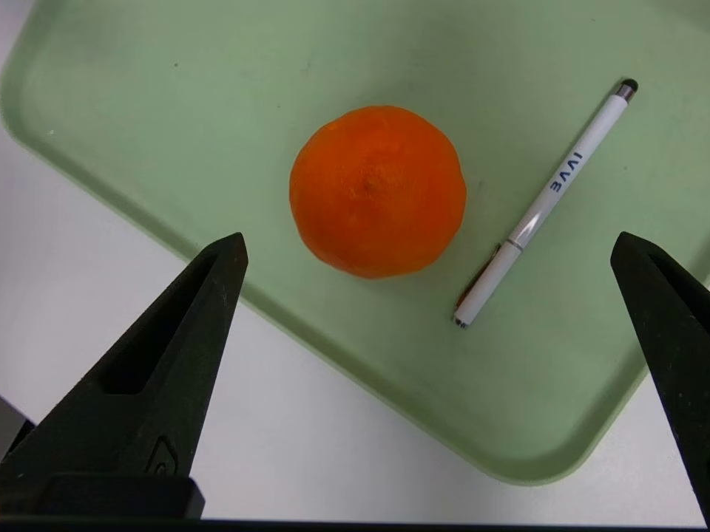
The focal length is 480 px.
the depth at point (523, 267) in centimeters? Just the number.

22.7

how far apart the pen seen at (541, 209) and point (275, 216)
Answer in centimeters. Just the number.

13.5

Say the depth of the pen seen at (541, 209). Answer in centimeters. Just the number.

21.8

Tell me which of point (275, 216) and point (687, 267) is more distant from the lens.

point (275, 216)

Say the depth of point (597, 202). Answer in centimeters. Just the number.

21.9

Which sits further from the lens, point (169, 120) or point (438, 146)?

point (169, 120)

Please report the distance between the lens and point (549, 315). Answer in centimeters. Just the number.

22.4

